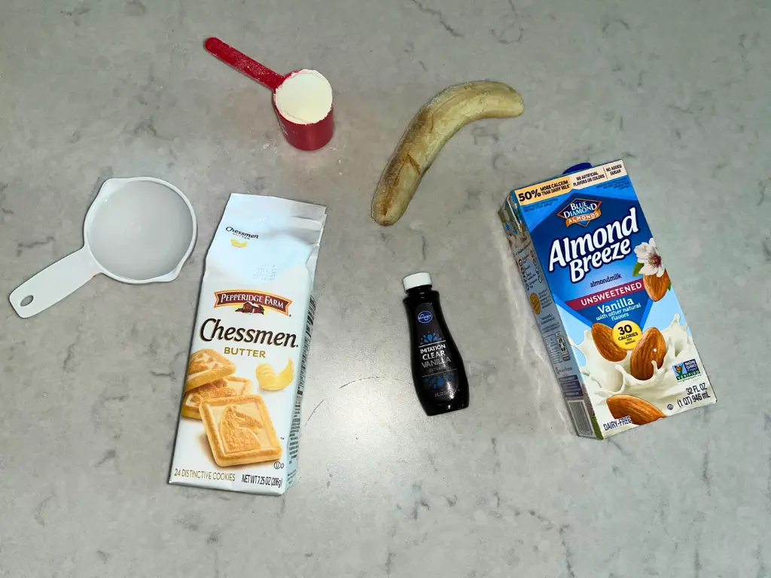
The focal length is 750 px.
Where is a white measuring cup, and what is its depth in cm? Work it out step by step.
Position in the image: (120, 243)
Edges: (12, 306), (188, 201)
Size in the image = √((188 - 12)² + (306 - 201)²) = 205 px
Physical size ≈ 16.4 cm
Depth = focal length × physical size / size in the image = 750 × 16.4 / 205 = 60.0 cm
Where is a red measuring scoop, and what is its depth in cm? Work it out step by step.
Position in the image: (294, 126)
Edges: (210, 38), (331, 136)
Size in the image = √((331 - 210)² + (136 - 38)²) = 156 px
Physical size ≈ 12.7 cm
Depth = focal length × physical size / size in the image = 750 × 12.7 / 156 = 61.1 cm
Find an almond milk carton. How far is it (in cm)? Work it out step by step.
Position in the image: (604, 301)
Edges: (555, 179), (650, 419)
Size in the image = √((650 - 555)² + (419 - 179)²) = 258 px
Physical size ≈ 19.3 cm
Depth = focal length × physical size / size in the image = 750 × 19.3 / 258 = 56.1 cm
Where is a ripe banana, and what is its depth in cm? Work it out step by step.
Position in the image: (436, 137)
Edges: (373, 203), (494, 82)
Size in the image = √((494 - 373)² + (203 - 82)²) = 171 px
Physical size ≈ 14.1 cm
Depth = focal length × physical size / size in the image = 750 × 14.1 / 171 = 61.8 cm
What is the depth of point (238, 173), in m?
0.629
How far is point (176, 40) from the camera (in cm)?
64.5
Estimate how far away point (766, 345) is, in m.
0.628
